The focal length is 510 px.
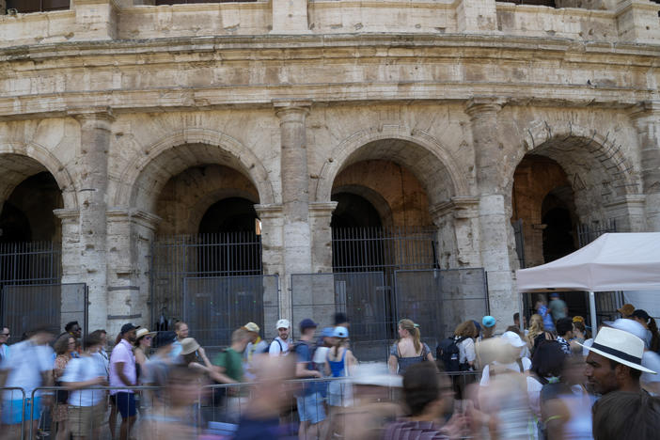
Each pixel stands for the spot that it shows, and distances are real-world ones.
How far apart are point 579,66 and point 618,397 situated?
10919 millimetres

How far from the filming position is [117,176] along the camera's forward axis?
34.4ft

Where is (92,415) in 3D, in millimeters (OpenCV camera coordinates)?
(-2188, 1798, 4734)

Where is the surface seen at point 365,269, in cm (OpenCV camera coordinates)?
(98, 137, 1430)

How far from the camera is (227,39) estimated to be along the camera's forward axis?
10.1m

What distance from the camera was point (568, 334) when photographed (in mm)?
6016

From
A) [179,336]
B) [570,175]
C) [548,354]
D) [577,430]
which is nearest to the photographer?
[577,430]

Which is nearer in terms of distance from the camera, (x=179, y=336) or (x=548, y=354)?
(x=548, y=354)

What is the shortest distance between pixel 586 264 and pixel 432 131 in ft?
18.2

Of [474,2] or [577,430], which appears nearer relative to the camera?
[577,430]

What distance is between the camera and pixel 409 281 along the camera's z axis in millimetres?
9977

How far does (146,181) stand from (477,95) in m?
7.21

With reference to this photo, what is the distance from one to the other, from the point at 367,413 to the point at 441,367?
3.07 metres

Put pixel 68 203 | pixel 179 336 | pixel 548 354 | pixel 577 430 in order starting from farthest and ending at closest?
1. pixel 68 203
2. pixel 179 336
3. pixel 548 354
4. pixel 577 430

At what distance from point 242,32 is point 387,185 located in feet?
18.1

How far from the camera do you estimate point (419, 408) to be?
90.4 inches

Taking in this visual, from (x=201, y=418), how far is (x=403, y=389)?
2870 millimetres

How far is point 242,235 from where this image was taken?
15.8m

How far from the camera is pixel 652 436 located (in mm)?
1849

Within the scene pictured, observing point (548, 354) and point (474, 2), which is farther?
point (474, 2)

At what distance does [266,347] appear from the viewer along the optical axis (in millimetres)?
6453

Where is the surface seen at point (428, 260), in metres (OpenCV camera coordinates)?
(2.44, 1.02, 12.77)

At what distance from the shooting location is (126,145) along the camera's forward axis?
34.9 ft
